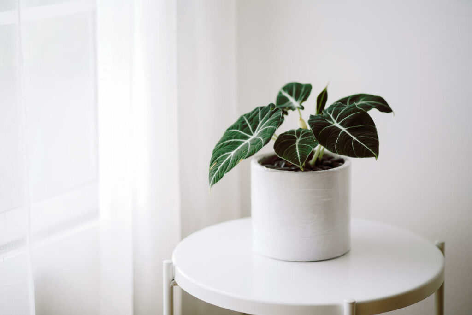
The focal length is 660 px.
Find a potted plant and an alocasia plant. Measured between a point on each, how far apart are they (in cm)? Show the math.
Potted plant: pixel (301, 170), depth ≈ 97.4 cm
Alocasia plant: pixel (303, 140), depth ≈ 90.1 cm
Difference across the image ≈ 4.2 cm
Depth difference = 97.4 − 90.1 = 7.3 cm
Distance = √(difference across the image² + depth difference²) = √(4.2² + 7.3²) = 8.4 cm
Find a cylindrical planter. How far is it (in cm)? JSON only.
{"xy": [300, 212], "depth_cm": 93.5}
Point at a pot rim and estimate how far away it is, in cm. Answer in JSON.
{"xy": [300, 174], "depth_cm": 92.7}
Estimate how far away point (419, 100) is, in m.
1.219
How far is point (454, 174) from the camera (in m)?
1.205
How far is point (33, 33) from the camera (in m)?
0.931
